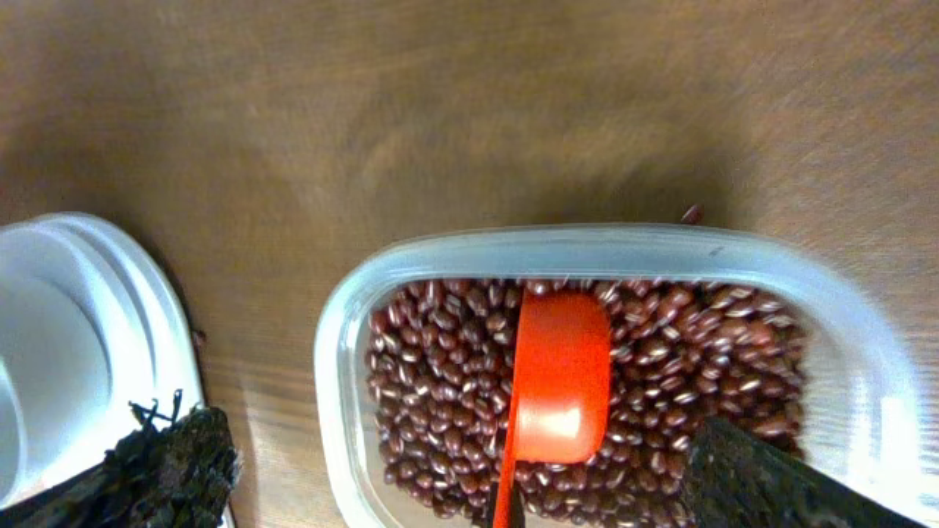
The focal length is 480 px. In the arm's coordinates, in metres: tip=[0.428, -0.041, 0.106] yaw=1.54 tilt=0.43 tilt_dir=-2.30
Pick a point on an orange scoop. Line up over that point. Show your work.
Orange scoop: pixel (559, 409)
Spot straight below the gripper: (513, 367)
Offset right in the picture ≈ 0.013 m
Offset up in the picture ≈ -0.011 m
Picture right, in the arm's axes = (cos(yaw), sin(yaw)) = (cos(1.54), sin(1.54)) = (0.031, 1.000)
Picture up, in the arm's axes = (-sin(yaw), cos(yaw)) = (-1.000, 0.031)
Move = offset right × picture right + offset up × picture up = 0.013 × (0.031, 1.000) + (-0.011) × (-1.000, 0.031) = (0.011, 0.013) m
New position = tip + move = (0.428, -0.041) + (0.011, 0.013) = (0.439, -0.028) m
Distance to move = √(0.011² + 0.013²) = 0.017 m
Lined up before moving (within 0.02 m)? 0.017 < 0.02, so yes
